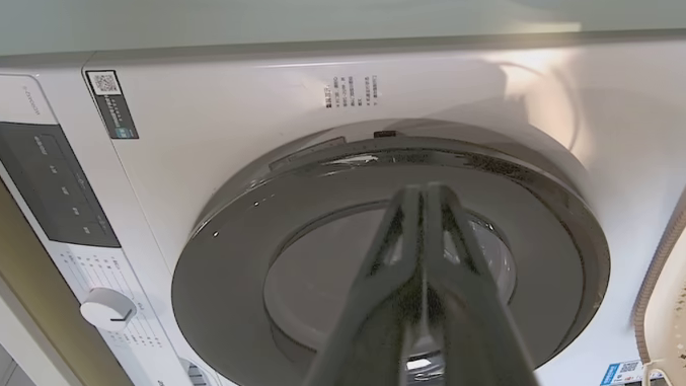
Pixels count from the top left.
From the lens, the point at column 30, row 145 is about 47 cm away.
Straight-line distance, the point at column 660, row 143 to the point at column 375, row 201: 29 cm.
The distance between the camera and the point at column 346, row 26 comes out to 38 cm.
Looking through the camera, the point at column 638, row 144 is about 45 cm away.
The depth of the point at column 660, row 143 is 45 cm.
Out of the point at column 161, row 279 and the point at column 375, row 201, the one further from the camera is the point at column 161, row 279.
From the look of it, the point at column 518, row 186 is 43 cm from the camera.
